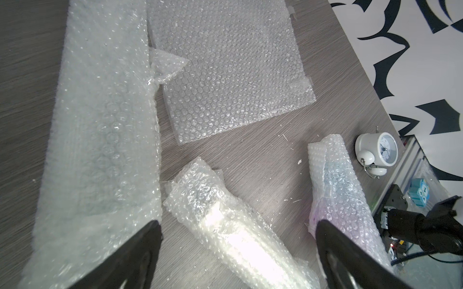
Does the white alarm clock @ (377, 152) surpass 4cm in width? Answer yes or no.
Yes.
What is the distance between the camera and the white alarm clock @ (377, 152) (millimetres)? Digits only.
362
